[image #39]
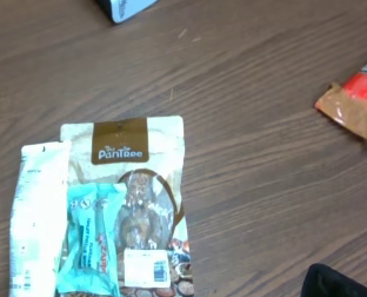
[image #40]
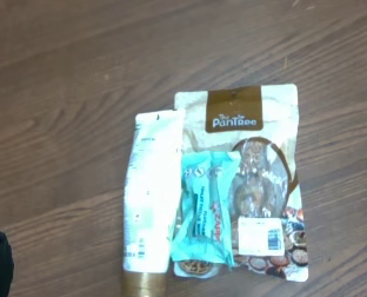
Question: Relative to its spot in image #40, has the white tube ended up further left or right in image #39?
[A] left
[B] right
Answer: A

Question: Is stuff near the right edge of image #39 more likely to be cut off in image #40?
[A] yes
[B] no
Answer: A

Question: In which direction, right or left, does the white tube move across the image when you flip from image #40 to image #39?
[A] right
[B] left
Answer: B

